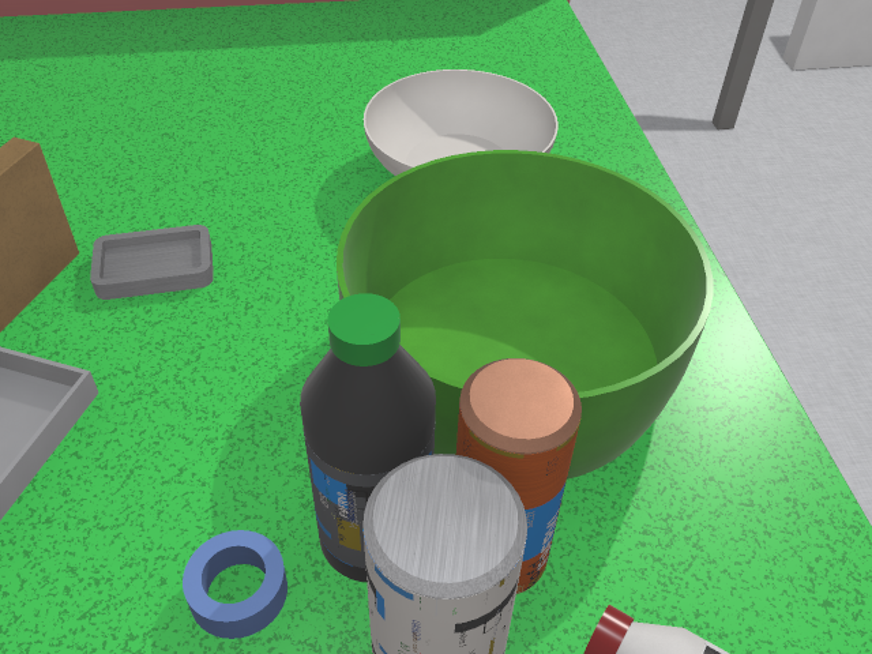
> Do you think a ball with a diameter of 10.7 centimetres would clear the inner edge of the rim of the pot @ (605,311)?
yep
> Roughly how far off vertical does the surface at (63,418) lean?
1 degree
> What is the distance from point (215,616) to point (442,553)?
15.1 centimetres
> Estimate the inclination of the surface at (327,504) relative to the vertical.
0 degrees
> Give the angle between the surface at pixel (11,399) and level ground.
0 degrees
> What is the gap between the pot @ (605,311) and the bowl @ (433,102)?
2.8 centimetres
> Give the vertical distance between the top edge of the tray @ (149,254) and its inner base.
0.8 centimetres
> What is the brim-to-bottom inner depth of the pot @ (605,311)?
8.5 centimetres
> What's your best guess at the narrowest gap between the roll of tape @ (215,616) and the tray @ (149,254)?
21.4 centimetres
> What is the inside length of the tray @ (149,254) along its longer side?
6.9 centimetres
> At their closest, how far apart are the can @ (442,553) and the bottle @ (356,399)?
1.0 centimetres
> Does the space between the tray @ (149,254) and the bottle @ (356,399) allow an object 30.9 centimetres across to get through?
nope
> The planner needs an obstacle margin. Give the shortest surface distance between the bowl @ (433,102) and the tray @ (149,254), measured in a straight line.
13.8 centimetres
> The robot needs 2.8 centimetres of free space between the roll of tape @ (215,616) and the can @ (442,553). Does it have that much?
yep
